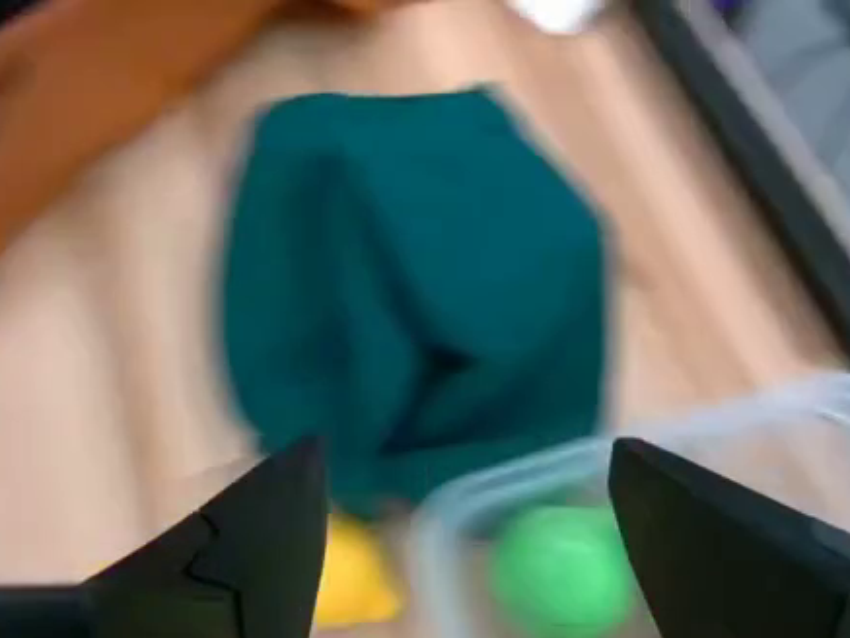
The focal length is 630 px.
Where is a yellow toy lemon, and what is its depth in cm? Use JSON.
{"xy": [356, 600], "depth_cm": 23.0}
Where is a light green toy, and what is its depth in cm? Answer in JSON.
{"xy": [559, 574], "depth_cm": 21.1}
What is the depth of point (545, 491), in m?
0.216
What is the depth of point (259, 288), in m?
0.279
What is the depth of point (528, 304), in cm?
25.9
